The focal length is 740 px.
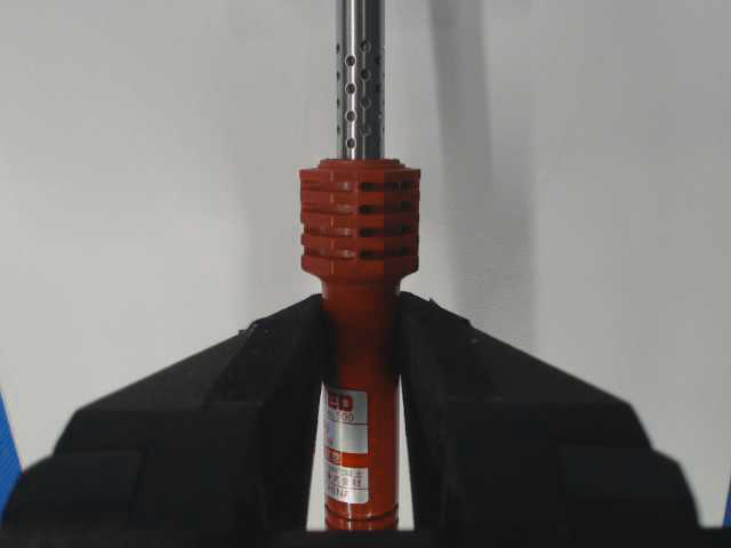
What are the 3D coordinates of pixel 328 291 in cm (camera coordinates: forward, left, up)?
(15.1, 0.7, -0.1)

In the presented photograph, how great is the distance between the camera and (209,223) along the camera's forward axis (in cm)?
20.0

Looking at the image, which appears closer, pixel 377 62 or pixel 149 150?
pixel 377 62

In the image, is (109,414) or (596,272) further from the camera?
(596,272)

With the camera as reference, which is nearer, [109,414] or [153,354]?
[109,414]

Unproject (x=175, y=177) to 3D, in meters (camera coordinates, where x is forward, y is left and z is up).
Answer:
(0.195, 0.049, 0.028)

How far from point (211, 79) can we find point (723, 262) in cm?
14.7

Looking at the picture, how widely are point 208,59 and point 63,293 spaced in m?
0.08

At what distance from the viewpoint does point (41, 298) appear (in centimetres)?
20.7

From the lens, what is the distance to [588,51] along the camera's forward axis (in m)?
0.19

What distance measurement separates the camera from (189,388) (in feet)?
0.30

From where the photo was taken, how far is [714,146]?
196 mm

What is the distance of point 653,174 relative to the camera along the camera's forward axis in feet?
0.65

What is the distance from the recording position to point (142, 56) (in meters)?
0.18

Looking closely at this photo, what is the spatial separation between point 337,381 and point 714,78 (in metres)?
0.13

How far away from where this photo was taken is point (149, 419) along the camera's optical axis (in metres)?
0.08

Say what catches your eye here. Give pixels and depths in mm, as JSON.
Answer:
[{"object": "soldering iron", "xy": [360, 297], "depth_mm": 148}]

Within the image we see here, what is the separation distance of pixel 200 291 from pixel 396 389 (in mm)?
77
